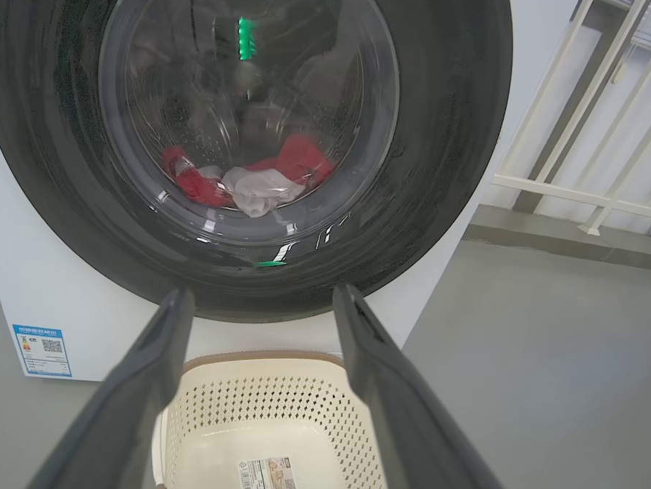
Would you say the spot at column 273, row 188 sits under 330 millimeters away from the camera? no
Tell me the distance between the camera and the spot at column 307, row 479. 504 millimeters
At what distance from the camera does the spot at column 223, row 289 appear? 405 millimeters
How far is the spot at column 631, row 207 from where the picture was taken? 1426 millimeters
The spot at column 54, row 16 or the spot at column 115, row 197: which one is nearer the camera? the spot at column 54, row 16
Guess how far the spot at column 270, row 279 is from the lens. 410 millimeters
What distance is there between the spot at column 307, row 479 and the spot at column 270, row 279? 304 millimeters
